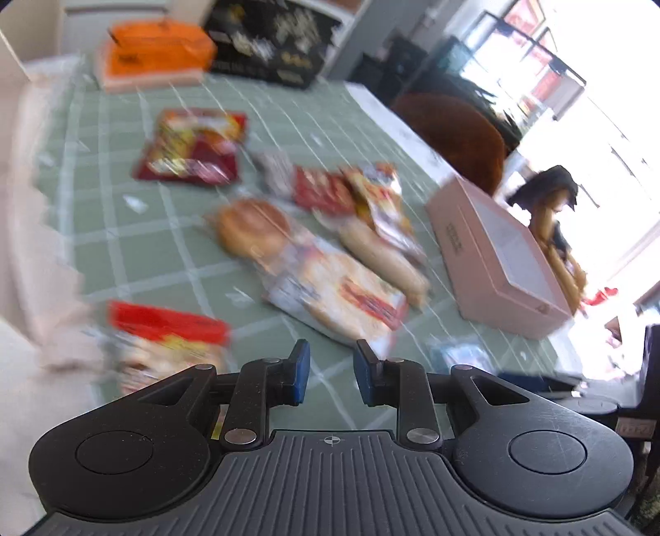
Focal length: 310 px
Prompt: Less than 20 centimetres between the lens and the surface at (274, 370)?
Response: yes

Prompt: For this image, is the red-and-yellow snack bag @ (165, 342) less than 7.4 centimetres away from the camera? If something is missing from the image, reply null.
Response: no

